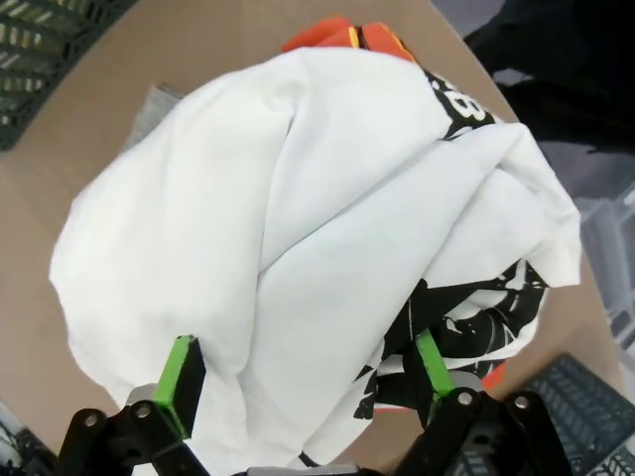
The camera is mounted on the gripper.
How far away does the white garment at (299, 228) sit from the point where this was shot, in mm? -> 120
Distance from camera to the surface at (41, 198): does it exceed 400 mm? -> No.
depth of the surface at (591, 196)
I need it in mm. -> 1137
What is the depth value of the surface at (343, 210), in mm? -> 118
